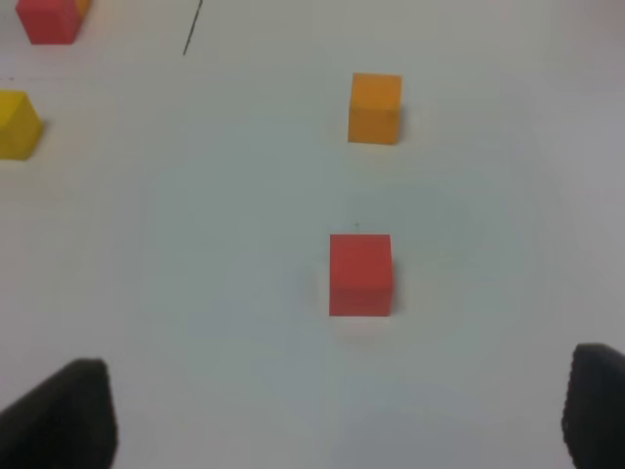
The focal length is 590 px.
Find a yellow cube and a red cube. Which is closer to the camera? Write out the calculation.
Yellow cube: at (20, 124), depth ≈ 47.8 cm
Red cube: at (361, 258), depth ≈ 37.9 cm
Compare the depths: 37.9 < 47.8
Closer: red cube
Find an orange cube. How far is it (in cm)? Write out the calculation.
Location: (376, 93)
Edges: (373, 142), (377, 74)
Span in pixels = √((377 - 373)² + (142 - 74)²) = 68 px
Real span ≈ 5.6 cm
Distance from the camera = focal length · real span / span in pixels = 590 · 5.6 / 68 = 48.6 cm
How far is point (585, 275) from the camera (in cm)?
42.7
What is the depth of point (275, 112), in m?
0.53
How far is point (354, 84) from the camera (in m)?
0.49
